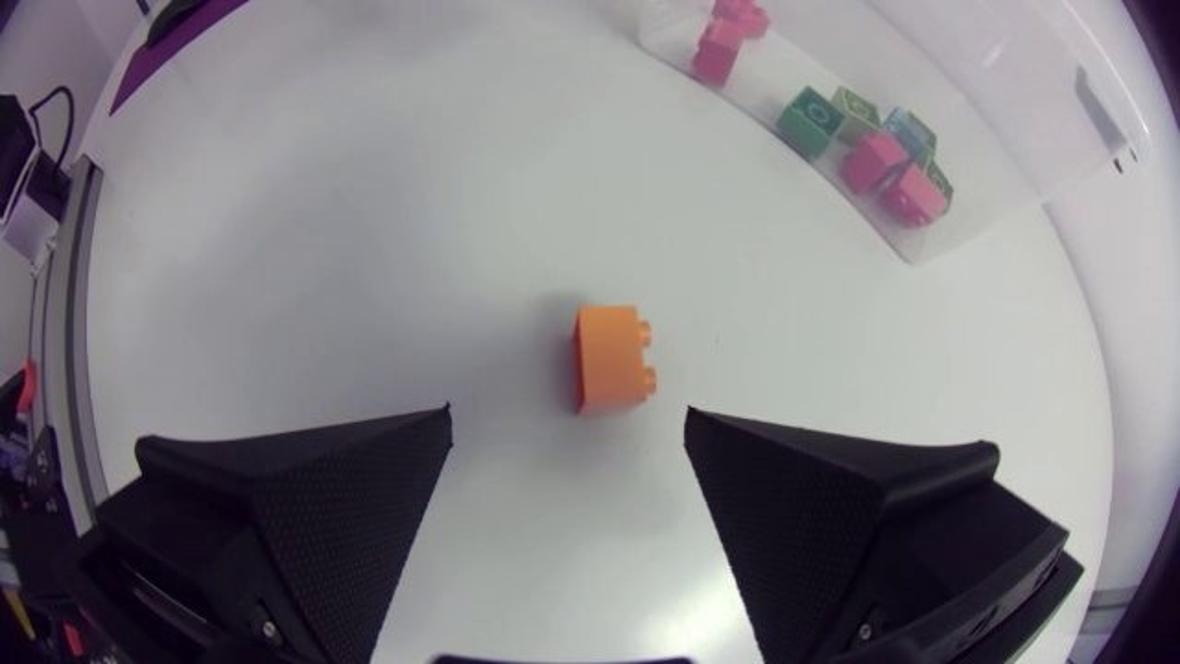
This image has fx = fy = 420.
Trimming the image upward from its lower edge, which of the green brick at (808,120) or the orange brick at (613,334) is the last to be trimmed off?
the green brick
Coming at the green brick at (808,120) from the side opposite the orange brick at (613,334): is that the right or left in the camera image?
right
Which of the green brick at (808,120) or the orange brick at (613,334) sits with a smaller gap to the image's upper border?
the green brick
Hauling the orange brick at (613,334) over to the green brick at (808,120), which side of the orange brick at (613,334) is the leading side, left or right?
right
